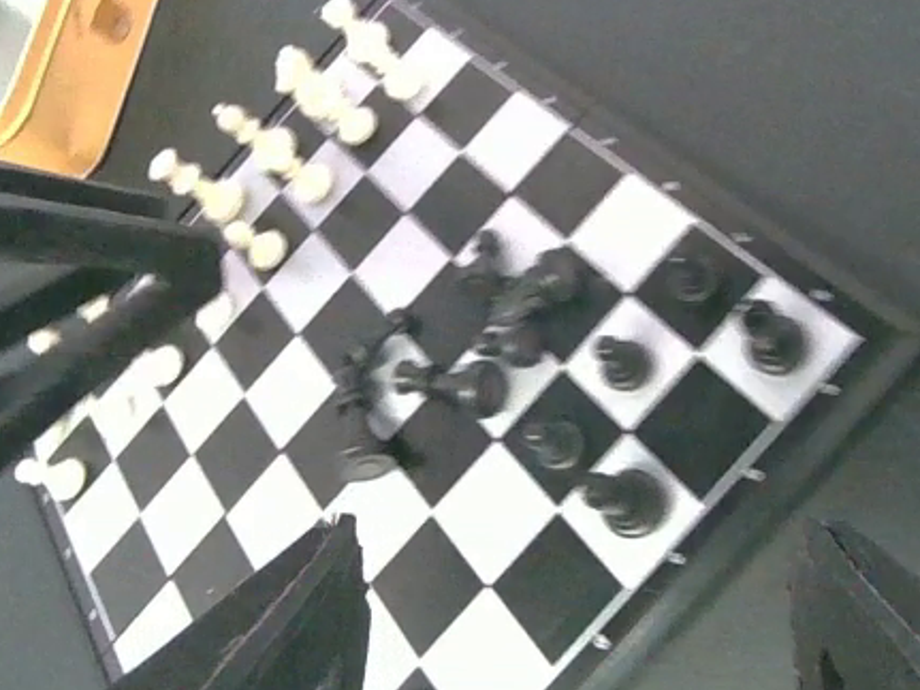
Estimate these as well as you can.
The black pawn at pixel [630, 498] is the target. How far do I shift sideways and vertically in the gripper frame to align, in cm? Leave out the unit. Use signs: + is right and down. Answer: [1.7, 8.6]
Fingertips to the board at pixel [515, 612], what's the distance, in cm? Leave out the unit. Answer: 16.3
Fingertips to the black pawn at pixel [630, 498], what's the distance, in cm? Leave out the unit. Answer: 14.2
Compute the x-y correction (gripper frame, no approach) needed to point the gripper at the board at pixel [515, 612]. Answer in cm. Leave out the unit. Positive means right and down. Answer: [-1.6, 12.3]
